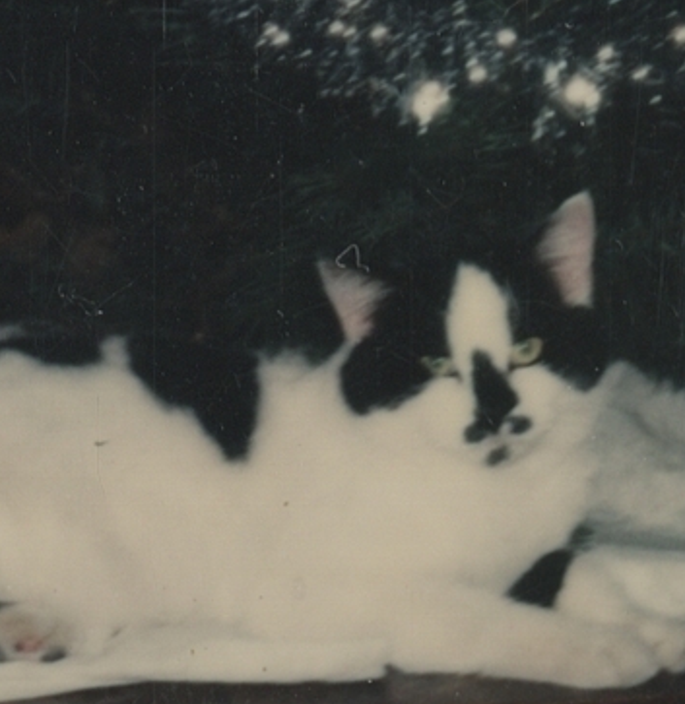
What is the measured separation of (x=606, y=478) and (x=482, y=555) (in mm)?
158

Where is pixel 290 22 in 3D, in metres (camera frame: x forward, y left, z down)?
(0.86, 0.03, -0.20)

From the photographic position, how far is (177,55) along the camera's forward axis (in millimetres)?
868

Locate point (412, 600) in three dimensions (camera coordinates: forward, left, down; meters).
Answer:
(0.96, -0.04, 0.16)

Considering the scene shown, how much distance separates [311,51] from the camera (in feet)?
2.84

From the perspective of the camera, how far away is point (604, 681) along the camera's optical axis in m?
0.94

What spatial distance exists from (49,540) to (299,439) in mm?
182

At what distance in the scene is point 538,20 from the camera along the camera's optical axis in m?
0.87

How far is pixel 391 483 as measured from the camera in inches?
38.5

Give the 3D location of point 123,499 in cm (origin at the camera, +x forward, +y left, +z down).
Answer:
(97, 15, 10)

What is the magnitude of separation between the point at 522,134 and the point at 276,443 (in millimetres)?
269

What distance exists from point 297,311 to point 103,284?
137 millimetres

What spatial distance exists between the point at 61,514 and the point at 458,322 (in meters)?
0.30

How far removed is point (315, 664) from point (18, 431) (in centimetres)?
25

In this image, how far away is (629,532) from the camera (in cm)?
109

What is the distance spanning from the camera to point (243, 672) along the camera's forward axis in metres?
0.93

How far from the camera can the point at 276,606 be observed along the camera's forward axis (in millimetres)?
965

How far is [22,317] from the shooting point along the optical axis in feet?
3.22
